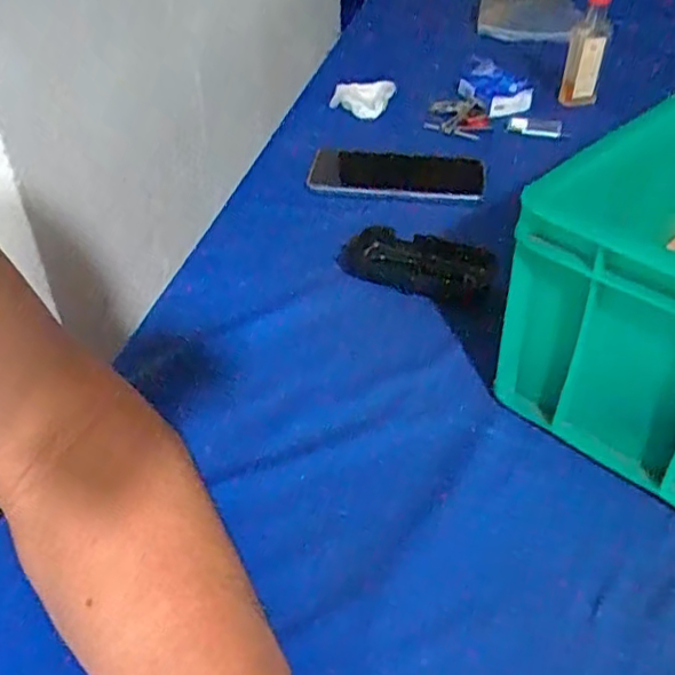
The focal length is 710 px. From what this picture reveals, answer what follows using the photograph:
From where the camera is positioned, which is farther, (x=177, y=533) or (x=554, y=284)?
(x=554, y=284)

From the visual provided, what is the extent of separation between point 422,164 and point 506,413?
331 mm

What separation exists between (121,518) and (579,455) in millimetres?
260

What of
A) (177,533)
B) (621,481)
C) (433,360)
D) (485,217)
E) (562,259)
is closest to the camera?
(177,533)

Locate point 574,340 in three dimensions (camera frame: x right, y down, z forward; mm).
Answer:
(130, 2, 387)

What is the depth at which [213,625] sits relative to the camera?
0.283m

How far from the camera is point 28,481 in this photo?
318 millimetres

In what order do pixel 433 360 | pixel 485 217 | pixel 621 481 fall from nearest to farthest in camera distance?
pixel 621 481 → pixel 433 360 → pixel 485 217

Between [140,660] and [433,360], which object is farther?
[433,360]

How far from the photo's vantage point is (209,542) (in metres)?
0.312

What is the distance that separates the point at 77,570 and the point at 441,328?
0.293 meters

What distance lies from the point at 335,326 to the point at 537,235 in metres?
0.214

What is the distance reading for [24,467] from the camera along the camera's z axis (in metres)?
0.316

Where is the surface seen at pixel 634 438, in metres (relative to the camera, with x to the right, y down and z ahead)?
(0.167, 0.057, 0.397)

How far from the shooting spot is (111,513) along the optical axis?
309 mm

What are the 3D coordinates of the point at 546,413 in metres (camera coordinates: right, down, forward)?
(0.128, 0.047, 0.431)

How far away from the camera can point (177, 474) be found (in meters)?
0.337

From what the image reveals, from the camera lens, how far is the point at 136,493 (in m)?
0.318

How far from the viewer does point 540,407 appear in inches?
16.99

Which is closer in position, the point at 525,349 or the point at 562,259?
the point at 562,259

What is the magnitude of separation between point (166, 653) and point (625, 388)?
0.266 metres

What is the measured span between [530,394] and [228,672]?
0.246 m

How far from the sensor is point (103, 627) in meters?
0.291
